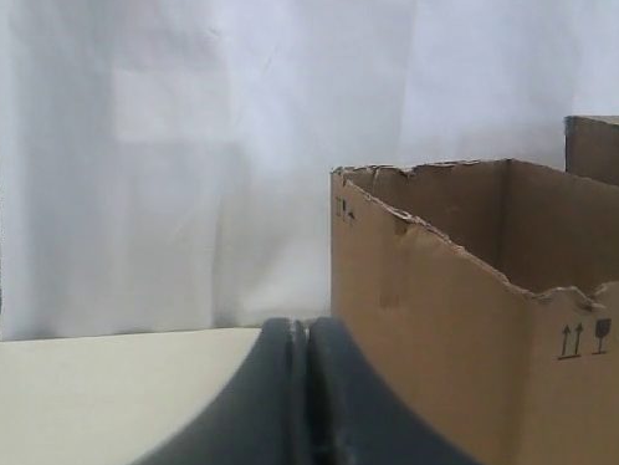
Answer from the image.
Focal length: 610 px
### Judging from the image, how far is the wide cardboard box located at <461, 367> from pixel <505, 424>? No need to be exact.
~2 in.

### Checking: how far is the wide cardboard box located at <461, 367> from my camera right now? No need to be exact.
~15 in.

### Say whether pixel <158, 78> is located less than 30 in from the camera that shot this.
Yes.

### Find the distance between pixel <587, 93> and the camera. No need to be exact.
~28 in.

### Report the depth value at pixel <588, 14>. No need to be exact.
~27 in.

